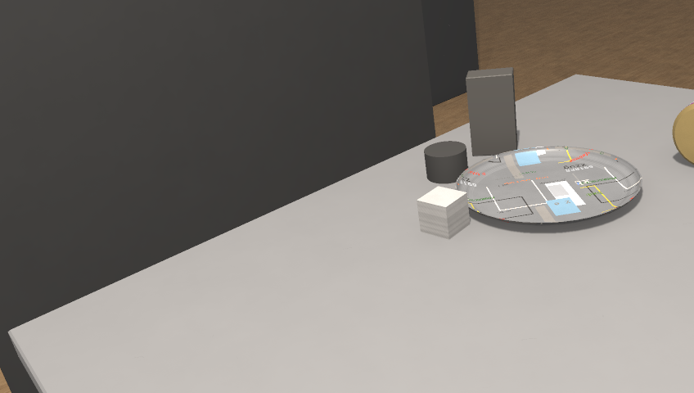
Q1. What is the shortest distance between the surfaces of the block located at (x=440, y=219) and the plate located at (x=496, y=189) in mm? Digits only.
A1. 5

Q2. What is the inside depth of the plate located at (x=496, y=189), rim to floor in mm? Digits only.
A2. 9

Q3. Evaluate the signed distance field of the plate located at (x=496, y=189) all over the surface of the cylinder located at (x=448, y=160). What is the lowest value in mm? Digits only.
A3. 5

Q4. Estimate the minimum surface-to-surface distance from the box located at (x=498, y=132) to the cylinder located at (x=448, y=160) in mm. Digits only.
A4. 30

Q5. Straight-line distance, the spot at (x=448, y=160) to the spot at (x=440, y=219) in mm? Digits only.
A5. 113

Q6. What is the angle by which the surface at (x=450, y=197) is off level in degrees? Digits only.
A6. 1

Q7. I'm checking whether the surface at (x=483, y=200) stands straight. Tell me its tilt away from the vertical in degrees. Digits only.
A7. 90

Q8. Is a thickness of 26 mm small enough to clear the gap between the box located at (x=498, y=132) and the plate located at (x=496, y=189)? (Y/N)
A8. N.

